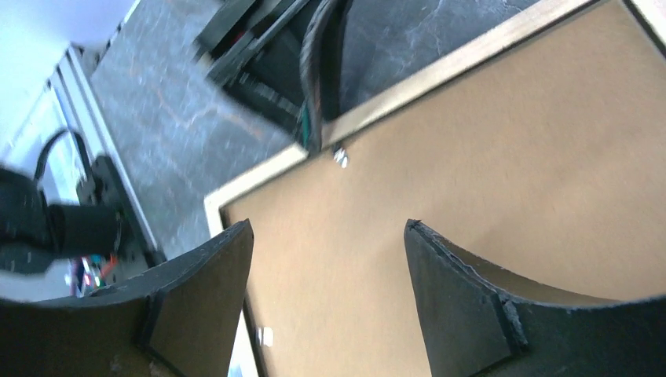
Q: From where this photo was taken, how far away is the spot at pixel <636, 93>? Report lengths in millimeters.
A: 184 mm, roughly.
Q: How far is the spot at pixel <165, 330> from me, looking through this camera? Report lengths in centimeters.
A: It's about 7.1 cm away.
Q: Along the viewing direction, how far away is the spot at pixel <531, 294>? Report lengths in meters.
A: Depth: 0.069 m.
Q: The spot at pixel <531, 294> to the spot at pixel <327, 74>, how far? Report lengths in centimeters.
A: Straight line: 19.8 cm.
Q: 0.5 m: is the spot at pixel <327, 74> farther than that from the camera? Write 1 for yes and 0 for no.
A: 0
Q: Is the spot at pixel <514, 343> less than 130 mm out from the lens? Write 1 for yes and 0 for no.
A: 1
